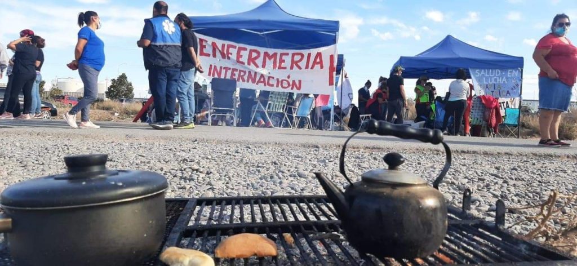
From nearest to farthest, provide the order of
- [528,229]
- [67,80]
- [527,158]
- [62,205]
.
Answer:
[62,205] < [528,229] < [527,158] < [67,80]

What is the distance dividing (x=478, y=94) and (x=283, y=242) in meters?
11.0

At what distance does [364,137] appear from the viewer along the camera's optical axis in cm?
564

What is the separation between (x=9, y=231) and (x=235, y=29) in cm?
892

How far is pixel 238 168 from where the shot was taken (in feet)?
11.0

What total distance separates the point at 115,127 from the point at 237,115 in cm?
413

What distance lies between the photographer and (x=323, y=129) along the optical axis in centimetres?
1147

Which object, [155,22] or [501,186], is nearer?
[501,186]

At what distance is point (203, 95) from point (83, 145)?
572 centimetres

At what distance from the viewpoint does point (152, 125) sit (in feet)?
19.0

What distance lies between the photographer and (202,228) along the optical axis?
4.31 feet

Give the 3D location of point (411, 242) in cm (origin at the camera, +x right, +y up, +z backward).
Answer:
(31, -28, -100)

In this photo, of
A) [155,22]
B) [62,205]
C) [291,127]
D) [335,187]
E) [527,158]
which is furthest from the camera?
[291,127]

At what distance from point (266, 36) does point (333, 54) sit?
201 cm

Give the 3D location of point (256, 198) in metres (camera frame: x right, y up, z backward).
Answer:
(-0.14, -0.29, -1.73)

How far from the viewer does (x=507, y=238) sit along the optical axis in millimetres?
1215

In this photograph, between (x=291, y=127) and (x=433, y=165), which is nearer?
(x=433, y=165)

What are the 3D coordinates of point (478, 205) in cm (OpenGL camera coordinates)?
(119, -45, -246)

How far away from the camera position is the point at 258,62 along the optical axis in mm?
8984

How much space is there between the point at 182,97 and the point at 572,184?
5077mm

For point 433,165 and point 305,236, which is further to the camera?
point 433,165

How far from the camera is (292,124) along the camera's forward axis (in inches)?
414

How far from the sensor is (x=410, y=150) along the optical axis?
454 cm
